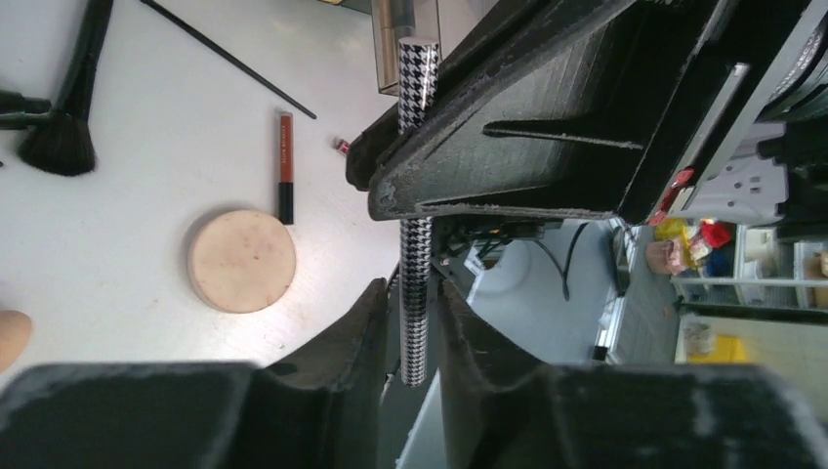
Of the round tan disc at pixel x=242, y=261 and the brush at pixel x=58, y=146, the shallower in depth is the brush.
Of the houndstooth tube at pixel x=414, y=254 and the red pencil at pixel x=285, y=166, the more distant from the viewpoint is the red pencil.
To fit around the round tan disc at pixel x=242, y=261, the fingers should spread 9 cm.
